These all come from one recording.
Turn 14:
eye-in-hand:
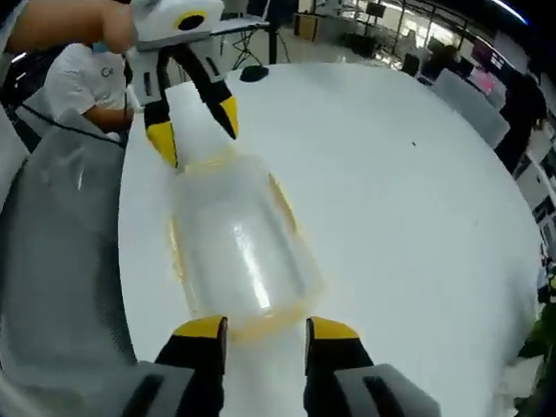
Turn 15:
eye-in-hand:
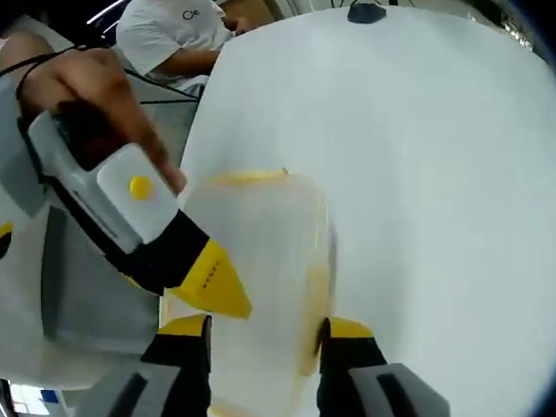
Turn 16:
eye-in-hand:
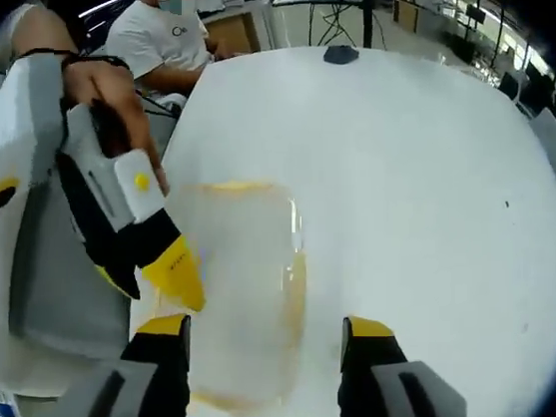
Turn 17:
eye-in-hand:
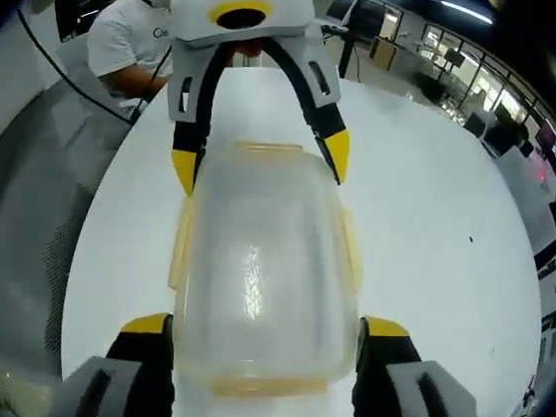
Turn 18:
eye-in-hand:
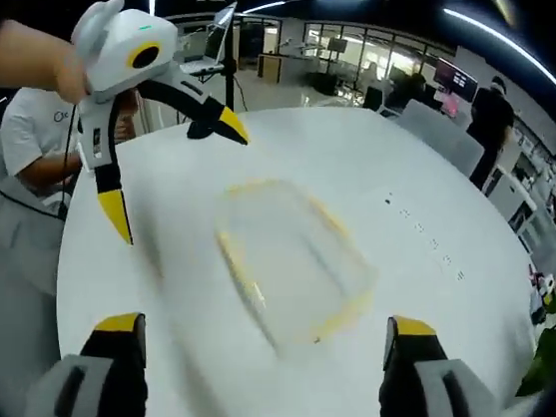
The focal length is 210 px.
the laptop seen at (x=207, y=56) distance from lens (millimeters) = 647
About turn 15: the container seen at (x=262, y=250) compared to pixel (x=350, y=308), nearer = pixel (x=350, y=308)
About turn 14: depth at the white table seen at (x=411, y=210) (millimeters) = 287
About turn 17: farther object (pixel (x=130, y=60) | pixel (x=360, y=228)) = pixel (x=130, y=60)
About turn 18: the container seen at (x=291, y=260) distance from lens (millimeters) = 262
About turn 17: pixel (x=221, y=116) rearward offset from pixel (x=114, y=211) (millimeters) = 117
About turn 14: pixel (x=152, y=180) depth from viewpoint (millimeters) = 301
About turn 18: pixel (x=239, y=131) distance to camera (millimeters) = 220
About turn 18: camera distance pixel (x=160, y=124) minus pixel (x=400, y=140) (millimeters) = 1344
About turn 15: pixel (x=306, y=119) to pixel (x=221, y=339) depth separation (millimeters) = 47
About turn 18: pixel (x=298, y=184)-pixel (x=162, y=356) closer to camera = pixel (x=162, y=356)
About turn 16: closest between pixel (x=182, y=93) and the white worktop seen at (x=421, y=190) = white worktop seen at (x=421, y=190)
